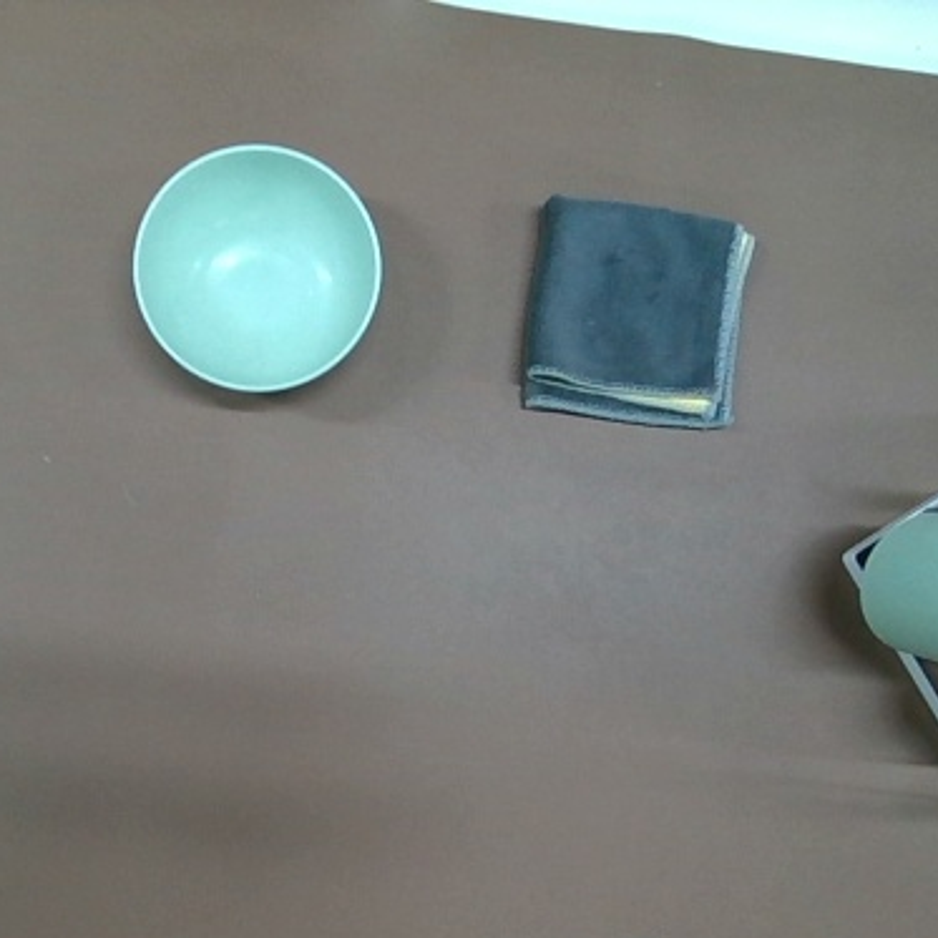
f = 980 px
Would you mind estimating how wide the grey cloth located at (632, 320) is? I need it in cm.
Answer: 12.5
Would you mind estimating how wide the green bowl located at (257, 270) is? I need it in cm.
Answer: 13.4
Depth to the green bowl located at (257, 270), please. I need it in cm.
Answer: 57.2
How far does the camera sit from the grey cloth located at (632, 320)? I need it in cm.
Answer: 56.9
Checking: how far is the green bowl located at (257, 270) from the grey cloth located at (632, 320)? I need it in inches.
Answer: 8.7
